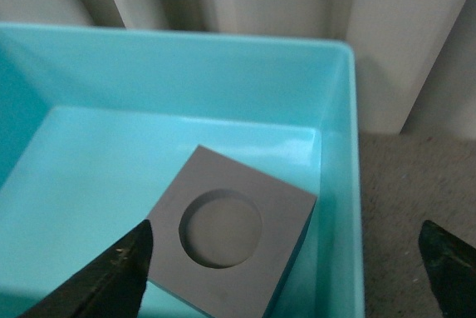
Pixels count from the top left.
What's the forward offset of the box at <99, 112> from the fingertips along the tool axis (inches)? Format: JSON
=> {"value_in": 10.2}
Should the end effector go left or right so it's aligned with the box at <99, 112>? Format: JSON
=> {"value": "left"}
